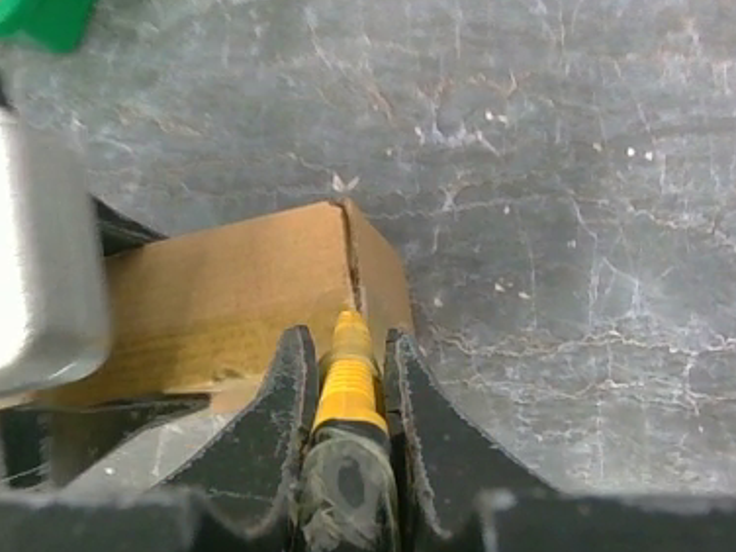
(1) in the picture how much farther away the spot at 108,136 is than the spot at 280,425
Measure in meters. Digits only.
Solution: 0.276
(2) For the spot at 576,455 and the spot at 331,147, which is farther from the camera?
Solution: spot at 331,147
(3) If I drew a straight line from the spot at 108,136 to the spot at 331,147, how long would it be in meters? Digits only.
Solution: 0.116
